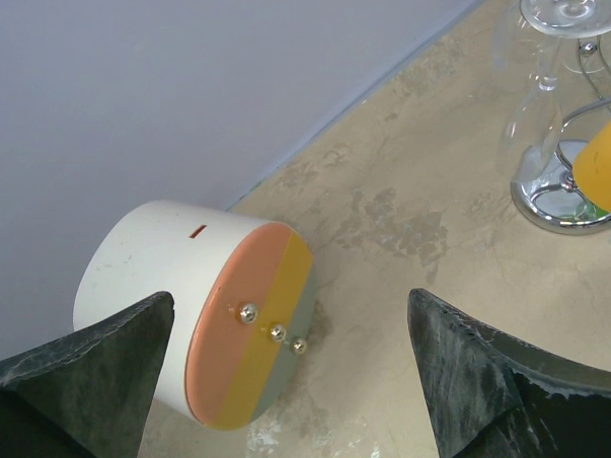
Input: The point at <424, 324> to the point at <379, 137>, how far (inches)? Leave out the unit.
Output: 23.8
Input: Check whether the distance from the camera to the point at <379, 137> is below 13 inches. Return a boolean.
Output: false
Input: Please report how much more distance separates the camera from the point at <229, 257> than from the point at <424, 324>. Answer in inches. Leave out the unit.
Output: 9.6
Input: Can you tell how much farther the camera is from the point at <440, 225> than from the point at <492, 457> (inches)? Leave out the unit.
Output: 19.8
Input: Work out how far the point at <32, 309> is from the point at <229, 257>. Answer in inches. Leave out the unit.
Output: 17.8
